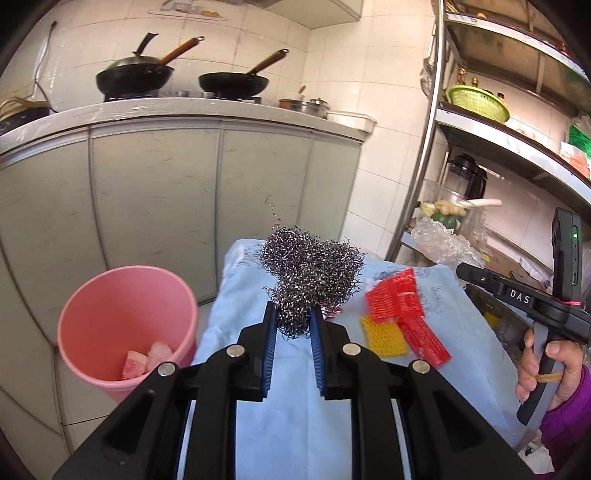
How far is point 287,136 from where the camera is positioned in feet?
2.50

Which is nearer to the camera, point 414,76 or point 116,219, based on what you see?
point 116,219

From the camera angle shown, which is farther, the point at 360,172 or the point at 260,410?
the point at 360,172

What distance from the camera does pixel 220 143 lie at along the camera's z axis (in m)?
0.61

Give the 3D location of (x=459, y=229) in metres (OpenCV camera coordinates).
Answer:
(0.499, -0.063, 0.553)

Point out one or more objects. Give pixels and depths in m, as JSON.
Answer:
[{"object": "pink plastic bin", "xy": [127, 325], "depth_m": 0.329}, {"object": "cloth-covered table", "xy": [288, 425], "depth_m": 0.174}, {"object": "steel wool scourer", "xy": [311, 281], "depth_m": 0.134}]

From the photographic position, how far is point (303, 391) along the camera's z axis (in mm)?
213

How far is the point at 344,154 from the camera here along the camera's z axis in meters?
1.02

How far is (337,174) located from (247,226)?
0.52m

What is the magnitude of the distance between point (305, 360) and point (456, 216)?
58.5 centimetres

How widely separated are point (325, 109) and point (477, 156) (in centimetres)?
71.1

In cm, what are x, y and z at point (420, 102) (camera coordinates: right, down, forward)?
(58.8, -68.7, 76.9)

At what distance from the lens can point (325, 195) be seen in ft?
3.52

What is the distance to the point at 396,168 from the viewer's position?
97.8 centimetres

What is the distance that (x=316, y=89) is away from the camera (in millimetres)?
1163

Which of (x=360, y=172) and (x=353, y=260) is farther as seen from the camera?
(x=360, y=172)

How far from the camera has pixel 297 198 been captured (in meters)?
0.95

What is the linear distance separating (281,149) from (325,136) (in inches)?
9.50
